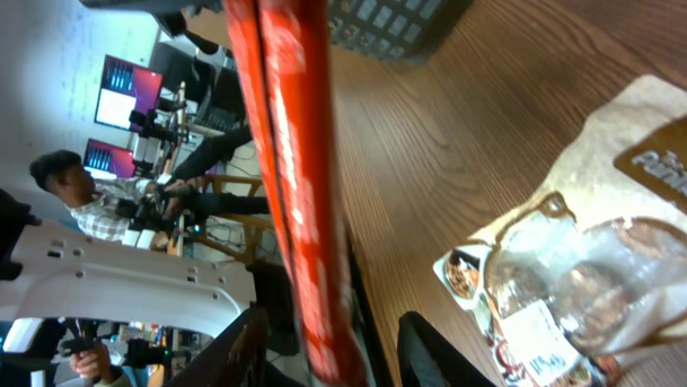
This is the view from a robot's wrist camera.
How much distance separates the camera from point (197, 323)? ~33.2cm
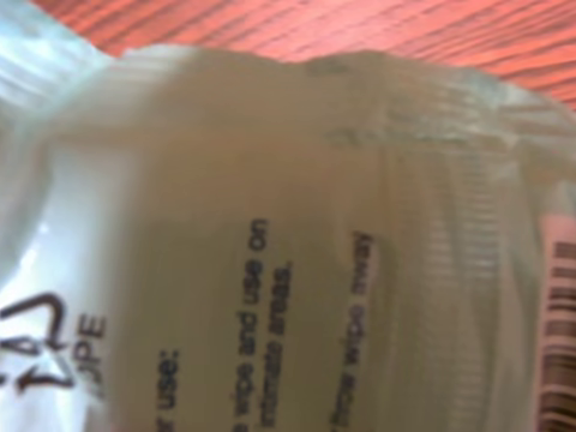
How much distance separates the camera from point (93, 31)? ~19.8cm
